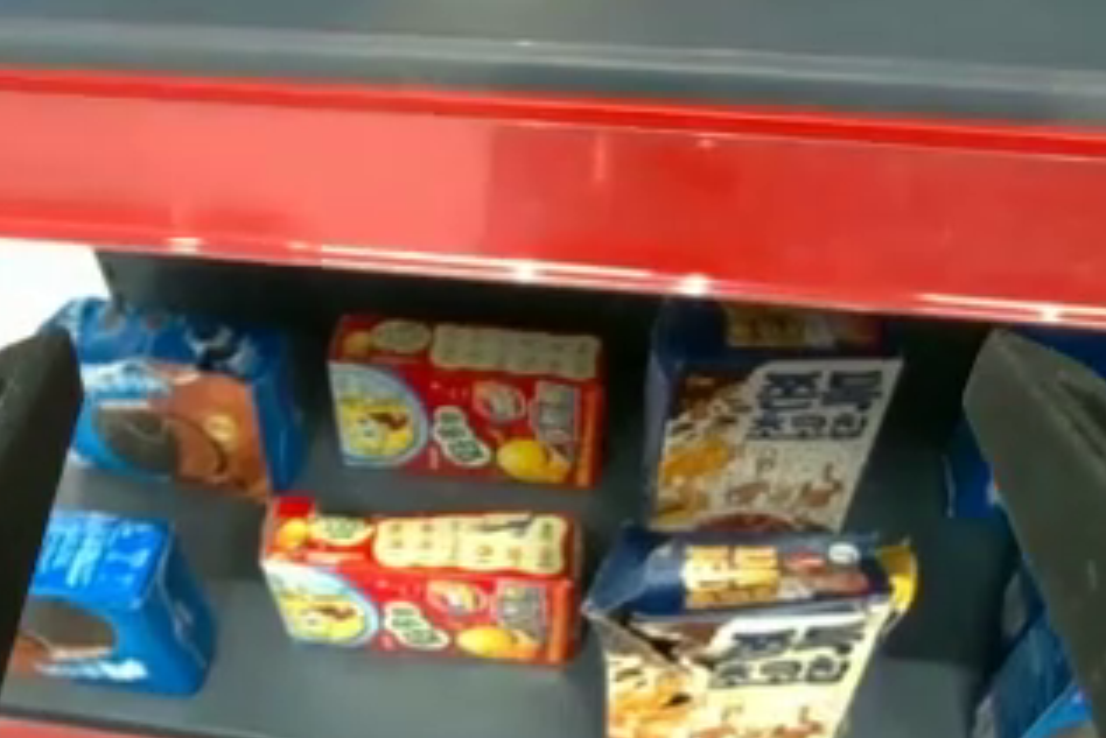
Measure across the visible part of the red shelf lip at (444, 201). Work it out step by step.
Actual size ≈ 3.9 cm
Edges: (439, 272), (452, 90)
Apparent size = √((452 - 439)² + (272 - 90)²) = 182 px
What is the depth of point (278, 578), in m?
0.539
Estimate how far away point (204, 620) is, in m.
0.581
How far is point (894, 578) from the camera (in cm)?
42.7
